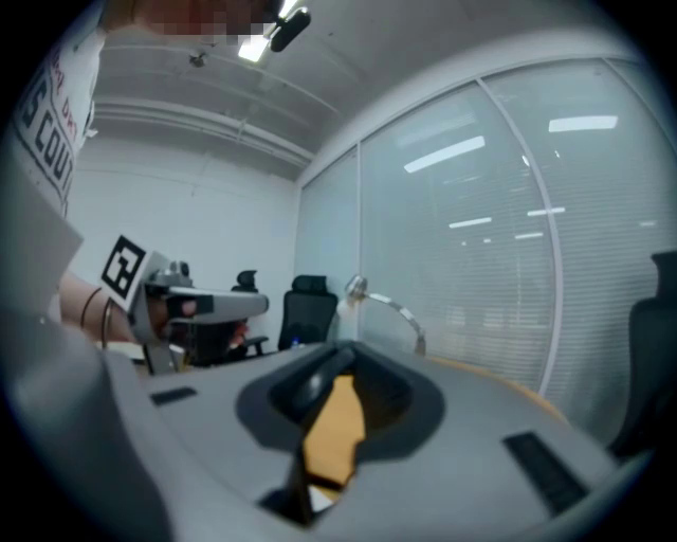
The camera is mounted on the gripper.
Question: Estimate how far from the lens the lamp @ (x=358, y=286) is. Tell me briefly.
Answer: It's about 0.39 meters away.

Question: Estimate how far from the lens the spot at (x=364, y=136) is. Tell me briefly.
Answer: It's about 1.18 meters away.

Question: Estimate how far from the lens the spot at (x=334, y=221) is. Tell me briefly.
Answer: It's about 1.42 meters away.

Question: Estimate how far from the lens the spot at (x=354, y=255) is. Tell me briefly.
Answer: It's about 1.19 meters away.

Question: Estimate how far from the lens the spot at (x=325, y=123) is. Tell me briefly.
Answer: It's about 1.83 meters away.

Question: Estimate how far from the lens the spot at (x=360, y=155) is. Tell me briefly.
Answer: It's about 1.23 meters away.

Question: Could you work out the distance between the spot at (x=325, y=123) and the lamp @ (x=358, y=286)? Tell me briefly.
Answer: Around 2.57 meters, point to point.

